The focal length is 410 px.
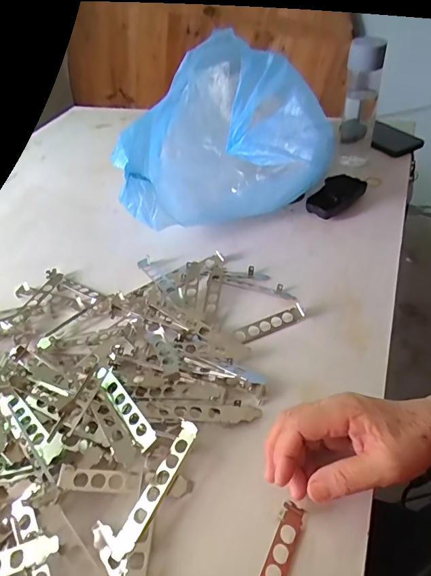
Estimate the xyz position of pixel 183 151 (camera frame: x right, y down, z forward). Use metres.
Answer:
(-0.051, -0.215, 0.641)

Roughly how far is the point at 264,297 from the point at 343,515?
26.2 centimetres

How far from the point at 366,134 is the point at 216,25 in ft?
3.609

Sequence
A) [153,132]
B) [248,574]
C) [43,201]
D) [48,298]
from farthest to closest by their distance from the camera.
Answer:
[43,201] > [153,132] > [48,298] > [248,574]

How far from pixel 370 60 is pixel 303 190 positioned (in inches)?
7.77

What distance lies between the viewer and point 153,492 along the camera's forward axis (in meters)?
0.357

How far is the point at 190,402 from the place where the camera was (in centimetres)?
41.8

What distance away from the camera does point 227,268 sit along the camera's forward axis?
0.577 meters

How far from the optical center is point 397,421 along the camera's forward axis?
1.071 ft

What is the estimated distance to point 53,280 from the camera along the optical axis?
22.90 inches

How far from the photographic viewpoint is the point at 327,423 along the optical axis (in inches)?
13.06

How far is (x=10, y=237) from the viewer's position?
68.3cm

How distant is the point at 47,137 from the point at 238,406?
879mm

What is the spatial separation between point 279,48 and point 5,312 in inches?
56.31

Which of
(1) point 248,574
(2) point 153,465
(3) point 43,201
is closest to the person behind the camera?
(1) point 248,574

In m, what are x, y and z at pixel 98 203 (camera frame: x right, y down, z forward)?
(-0.212, -0.153, 0.736)

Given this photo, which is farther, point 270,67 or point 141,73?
point 141,73

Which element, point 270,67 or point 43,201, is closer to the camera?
point 270,67

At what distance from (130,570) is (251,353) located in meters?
0.229

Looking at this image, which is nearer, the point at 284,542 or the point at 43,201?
the point at 284,542

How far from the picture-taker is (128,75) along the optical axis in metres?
1.529

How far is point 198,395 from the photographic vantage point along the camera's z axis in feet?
1.392

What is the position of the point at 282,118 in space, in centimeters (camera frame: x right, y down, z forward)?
(9.3, -23.3, 56.2)
